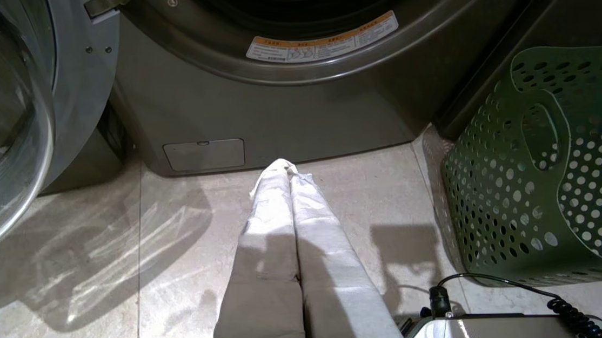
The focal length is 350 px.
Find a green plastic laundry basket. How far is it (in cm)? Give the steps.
Location: (521, 170)
Opposite edges: (522, 52), (522, 282)
Apparent size = 282 - 52 = 230 px
Real size ≈ 39.3 cm
Depth = focal length * real size / apparent size = 350 * 39.3 / 230 = 59.8 cm
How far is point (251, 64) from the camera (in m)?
0.56
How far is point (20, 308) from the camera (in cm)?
69.5
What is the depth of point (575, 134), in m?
0.71
